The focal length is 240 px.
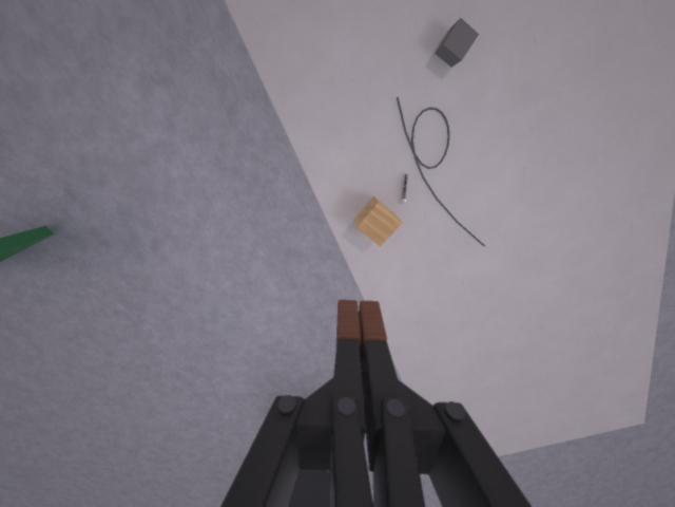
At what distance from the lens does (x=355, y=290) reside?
1.243m

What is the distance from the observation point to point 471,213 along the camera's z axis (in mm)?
416

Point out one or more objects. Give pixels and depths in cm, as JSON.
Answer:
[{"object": "block", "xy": [377, 221], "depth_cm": 36.8}, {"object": "cube", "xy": [457, 42], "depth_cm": 29.7}, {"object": "bolt", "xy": [404, 189], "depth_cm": 39.1}]

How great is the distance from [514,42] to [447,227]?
260 mm

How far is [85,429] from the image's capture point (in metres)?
1.698

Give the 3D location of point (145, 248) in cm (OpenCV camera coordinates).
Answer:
(-91.2, -2.2, 114.2)

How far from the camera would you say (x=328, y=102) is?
348mm

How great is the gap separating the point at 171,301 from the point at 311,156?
4.200 feet

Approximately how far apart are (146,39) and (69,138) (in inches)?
19.91

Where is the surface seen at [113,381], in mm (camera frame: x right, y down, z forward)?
(-1400, 800, 1506)

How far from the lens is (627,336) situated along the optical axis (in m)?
0.529

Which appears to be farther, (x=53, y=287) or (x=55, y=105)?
(x=53, y=287)

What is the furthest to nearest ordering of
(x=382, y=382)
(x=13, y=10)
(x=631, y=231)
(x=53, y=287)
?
1. (x=53, y=287)
2. (x=13, y=10)
3. (x=631, y=231)
4. (x=382, y=382)

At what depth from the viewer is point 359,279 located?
467 millimetres

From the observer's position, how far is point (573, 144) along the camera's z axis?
1.220 ft

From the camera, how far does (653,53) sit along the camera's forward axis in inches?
12.86

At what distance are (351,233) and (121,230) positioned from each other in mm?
1221

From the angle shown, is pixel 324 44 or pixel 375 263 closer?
pixel 324 44
